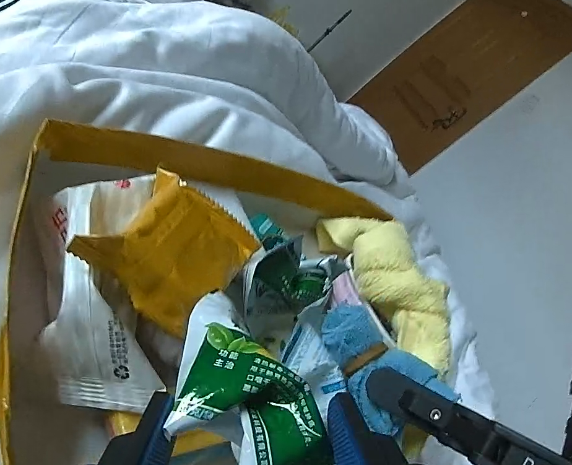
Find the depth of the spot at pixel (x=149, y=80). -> It's roughly 300 mm from the lens.
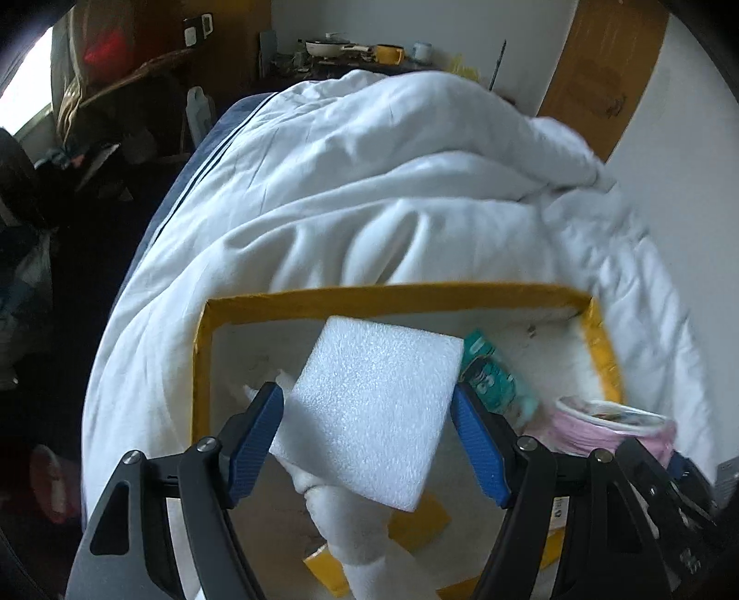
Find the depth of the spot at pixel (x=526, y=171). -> It's roughly 492 mm from the lens.
